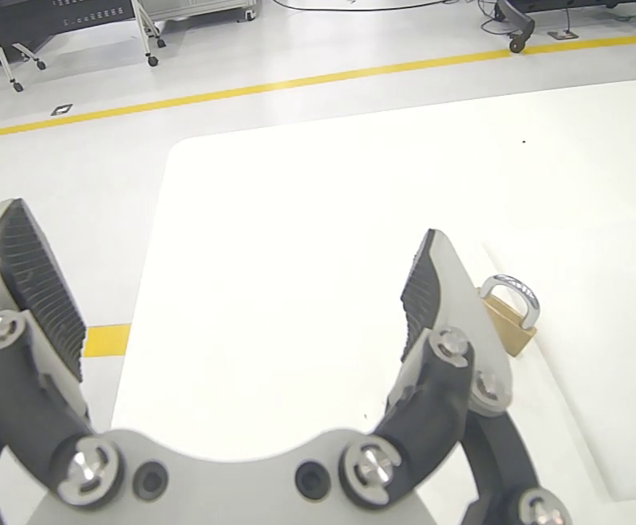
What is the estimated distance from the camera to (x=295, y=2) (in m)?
2.939

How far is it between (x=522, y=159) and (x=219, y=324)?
35.7 cm

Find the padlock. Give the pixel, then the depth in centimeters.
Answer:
(510, 319), 29.3 centimeters

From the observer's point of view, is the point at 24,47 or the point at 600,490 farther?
the point at 24,47

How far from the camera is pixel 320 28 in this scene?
2554mm

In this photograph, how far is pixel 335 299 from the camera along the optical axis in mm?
335

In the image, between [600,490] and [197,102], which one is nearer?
[600,490]

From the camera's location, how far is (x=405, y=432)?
0.253 ft

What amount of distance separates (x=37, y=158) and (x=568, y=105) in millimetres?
2161

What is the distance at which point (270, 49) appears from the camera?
7.889 feet

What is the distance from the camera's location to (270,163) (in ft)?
1.467

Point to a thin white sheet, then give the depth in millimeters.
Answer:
(625, 416), 280 millimeters

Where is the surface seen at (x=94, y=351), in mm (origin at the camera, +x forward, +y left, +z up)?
(1053, 645, -267)

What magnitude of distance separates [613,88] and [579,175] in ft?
0.673

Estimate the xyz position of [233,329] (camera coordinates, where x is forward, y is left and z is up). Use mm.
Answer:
(319, 69, -56)

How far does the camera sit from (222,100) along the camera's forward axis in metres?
2.002

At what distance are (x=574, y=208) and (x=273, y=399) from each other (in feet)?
1.059

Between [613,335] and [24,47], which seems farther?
[24,47]

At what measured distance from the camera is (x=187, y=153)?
1.525 feet
